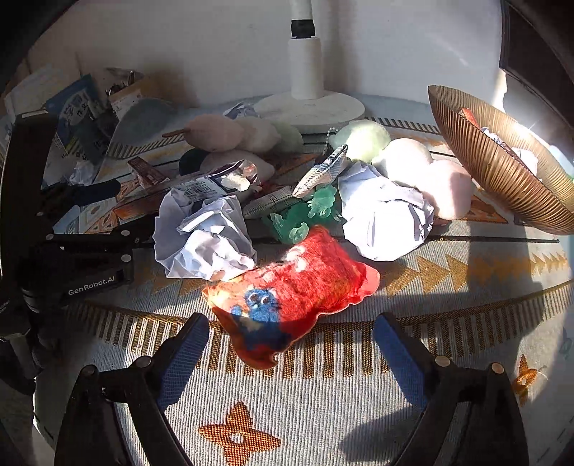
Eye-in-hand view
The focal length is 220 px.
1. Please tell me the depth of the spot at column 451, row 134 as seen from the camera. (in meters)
0.144
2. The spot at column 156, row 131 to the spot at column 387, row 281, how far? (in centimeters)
41.9
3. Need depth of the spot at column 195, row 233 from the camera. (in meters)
0.098
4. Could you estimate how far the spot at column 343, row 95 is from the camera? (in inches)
10.6
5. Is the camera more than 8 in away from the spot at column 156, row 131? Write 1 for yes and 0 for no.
1
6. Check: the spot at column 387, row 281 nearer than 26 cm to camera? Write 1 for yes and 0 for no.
1
